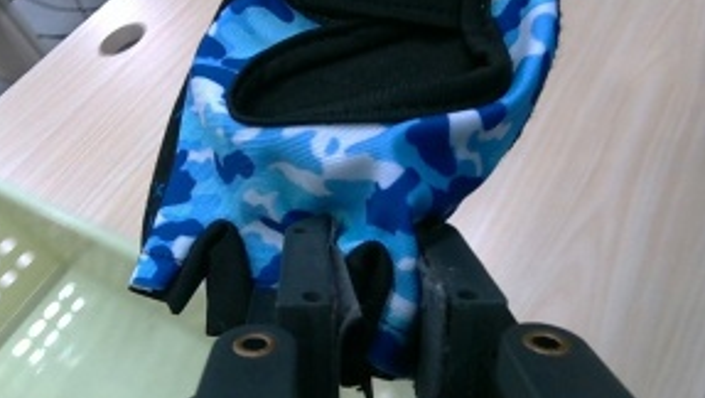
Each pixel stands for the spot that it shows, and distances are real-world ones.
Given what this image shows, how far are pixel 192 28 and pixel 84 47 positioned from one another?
124 mm

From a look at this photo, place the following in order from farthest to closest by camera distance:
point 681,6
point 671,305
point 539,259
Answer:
point 681,6 > point 539,259 > point 671,305

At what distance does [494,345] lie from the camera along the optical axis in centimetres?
7.4

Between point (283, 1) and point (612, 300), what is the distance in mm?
214

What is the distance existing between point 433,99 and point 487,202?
218mm

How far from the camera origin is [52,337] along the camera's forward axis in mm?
306

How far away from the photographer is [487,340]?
7.4cm

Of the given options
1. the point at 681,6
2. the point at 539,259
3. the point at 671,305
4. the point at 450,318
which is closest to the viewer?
the point at 450,318

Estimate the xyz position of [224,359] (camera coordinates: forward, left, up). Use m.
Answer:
(0.064, 0.016, -0.020)

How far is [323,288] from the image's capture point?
2.95 inches

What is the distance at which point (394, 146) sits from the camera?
87 mm

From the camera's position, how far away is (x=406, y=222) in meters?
0.091

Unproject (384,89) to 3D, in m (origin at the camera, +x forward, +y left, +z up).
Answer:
(0.094, -0.005, 0.019)

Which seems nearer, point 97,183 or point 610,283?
point 610,283

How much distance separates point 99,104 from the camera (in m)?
0.454

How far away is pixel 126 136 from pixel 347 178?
0.375m

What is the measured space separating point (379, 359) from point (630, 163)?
0.253m

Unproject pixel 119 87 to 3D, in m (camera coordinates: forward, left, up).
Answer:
(0.465, 0.207, 0.099)

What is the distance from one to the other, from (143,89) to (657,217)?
1.281ft

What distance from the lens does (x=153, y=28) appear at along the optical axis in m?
0.514

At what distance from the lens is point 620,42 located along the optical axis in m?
0.350

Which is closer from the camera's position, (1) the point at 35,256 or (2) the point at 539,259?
(2) the point at 539,259

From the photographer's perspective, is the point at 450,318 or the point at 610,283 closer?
the point at 450,318
